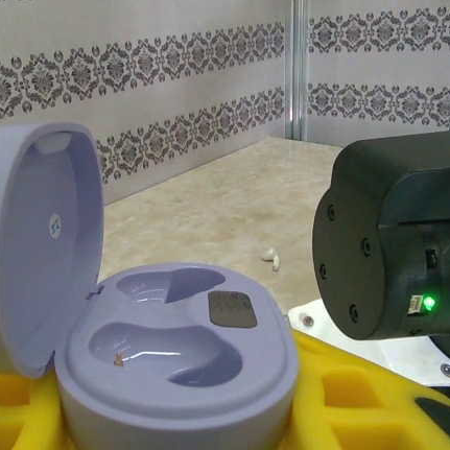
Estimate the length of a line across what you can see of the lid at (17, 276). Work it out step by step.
Real size: about 3.7 cm
Edge pixels: (12, 372), (27, 125)
Size in pixels = sqrt((27 - 12)^2 + (372 - 125)^2) = 247 px
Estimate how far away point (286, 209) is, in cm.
58.2
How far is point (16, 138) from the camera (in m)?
0.062
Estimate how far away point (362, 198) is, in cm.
13.4
